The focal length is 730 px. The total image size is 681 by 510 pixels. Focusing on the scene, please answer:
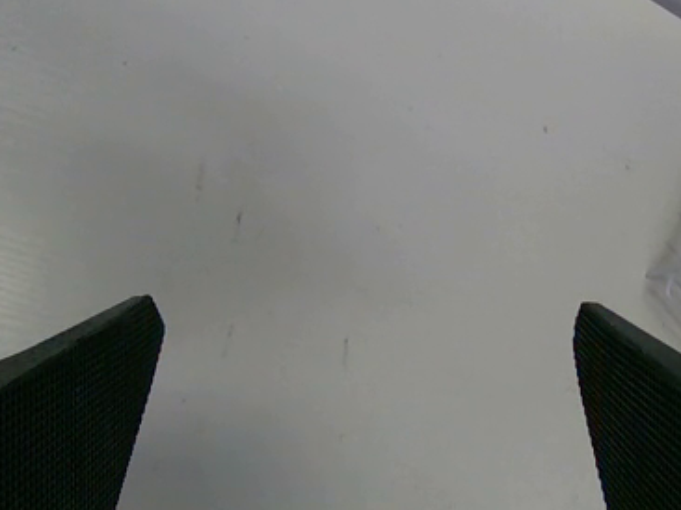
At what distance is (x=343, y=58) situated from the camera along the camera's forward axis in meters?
0.40

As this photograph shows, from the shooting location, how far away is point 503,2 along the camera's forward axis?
46.7cm

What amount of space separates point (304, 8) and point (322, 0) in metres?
0.01

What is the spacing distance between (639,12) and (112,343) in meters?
0.53

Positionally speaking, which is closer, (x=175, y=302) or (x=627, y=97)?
(x=175, y=302)

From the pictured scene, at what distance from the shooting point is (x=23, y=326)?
0.32m

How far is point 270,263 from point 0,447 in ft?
0.91

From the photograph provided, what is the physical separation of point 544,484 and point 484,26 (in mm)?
289

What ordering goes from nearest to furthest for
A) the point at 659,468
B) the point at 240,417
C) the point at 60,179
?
the point at 659,468 → the point at 60,179 → the point at 240,417

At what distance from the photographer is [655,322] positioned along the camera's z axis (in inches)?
19.87

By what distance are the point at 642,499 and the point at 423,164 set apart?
0.33 meters

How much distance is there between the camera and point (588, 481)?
45.8 centimetres

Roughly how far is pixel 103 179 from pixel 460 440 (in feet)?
0.78

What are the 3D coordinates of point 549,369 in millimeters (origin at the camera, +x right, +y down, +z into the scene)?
(132, 72, 453)

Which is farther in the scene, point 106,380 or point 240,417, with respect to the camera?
point 240,417

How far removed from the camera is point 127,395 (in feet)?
0.45

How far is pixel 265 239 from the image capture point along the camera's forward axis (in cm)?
37.1

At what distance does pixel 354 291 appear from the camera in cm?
39.2

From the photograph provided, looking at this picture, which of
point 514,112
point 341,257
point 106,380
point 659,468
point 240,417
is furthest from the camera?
point 514,112

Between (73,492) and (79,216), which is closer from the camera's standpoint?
(73,492)

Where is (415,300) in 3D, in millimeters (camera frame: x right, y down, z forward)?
(43, 25, 410)

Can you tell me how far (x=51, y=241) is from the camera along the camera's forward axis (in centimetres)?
32.4

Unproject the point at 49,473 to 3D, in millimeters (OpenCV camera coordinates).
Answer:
(-41, 31, 108)
